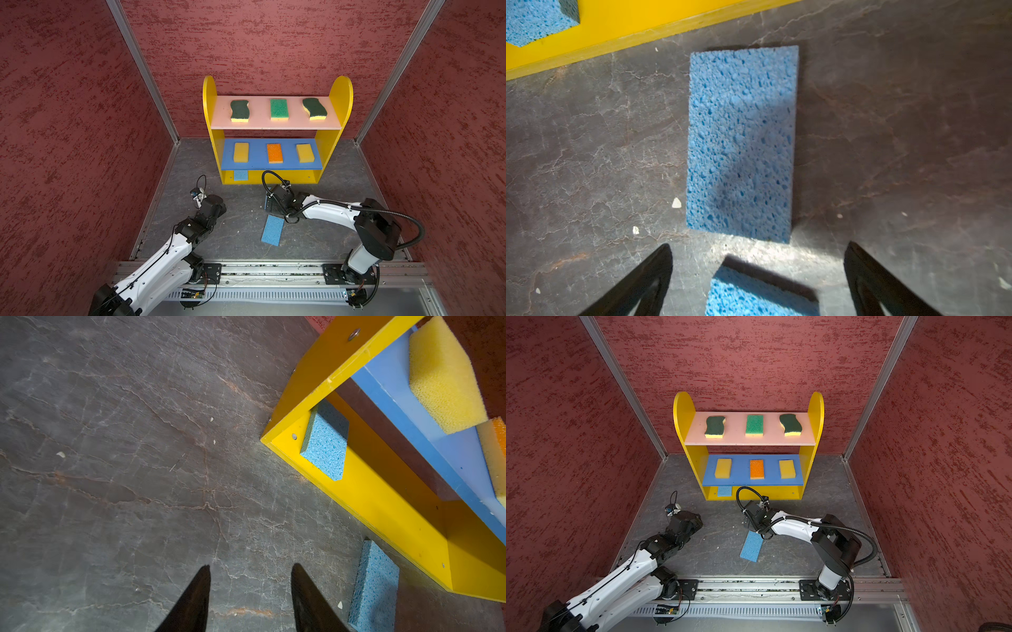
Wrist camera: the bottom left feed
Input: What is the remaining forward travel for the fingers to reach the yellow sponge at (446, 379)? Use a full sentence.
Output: The forward offset of the yellow sponge at (446, 379) from the gripper's fingertips along the gripper's axis is 4.2 in.
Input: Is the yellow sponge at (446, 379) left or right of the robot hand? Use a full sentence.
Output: Relative to the gripper, the yellow sponge at (446, 379) is on the right.
